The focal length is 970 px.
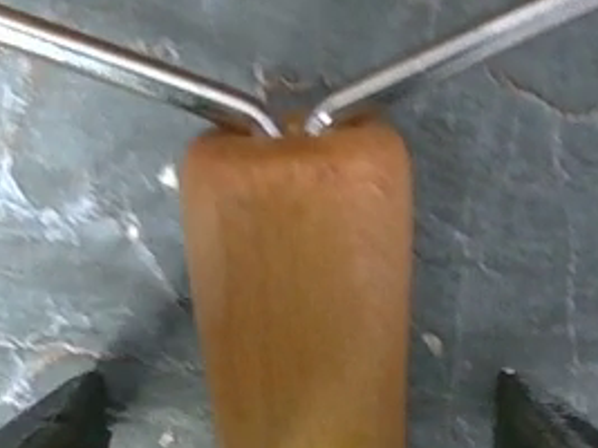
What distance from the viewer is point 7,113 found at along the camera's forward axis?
14.1 centimetres

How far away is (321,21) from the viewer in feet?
0.450

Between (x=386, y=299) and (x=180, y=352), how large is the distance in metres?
0.042

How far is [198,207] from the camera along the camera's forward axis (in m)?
0.120

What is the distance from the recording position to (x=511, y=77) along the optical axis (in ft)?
0.455

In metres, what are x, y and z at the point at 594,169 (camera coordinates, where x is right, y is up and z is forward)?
(0.043, 0.008, 0.142)

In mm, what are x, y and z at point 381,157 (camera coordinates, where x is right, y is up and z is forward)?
(10, 8, 117)

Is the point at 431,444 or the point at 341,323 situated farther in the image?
the point at 431,444

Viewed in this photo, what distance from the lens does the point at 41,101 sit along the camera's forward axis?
0.141 metres

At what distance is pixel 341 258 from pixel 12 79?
5.7cm

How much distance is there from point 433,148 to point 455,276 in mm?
20

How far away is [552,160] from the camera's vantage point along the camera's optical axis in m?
0.141

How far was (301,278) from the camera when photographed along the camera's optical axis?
117 mm

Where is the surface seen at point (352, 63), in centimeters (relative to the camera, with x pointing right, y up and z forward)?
(0.8, 2.2, 13.8)

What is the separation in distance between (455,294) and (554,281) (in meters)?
0.015

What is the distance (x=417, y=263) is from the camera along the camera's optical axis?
14.6 centimetres

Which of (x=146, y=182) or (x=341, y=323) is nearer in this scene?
(x=341, y=323)

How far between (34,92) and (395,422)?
0.227ft

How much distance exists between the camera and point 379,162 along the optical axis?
0.384ft
